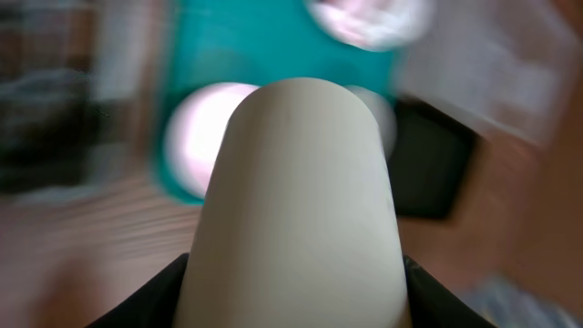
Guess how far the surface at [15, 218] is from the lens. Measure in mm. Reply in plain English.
Looks like 260 mm.
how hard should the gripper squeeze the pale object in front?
lightly, it could crush or dent
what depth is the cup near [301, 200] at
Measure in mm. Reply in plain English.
Roughly 70 mm from the viewpoint.
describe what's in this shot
A pale, tapered, cup-like object fills the foreground between dark gripper fingers, with a blurry teal tray holding round white items and a black square item behind it on a brown surface.
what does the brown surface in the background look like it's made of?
probably wood
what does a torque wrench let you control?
how tightly a fastener is turned
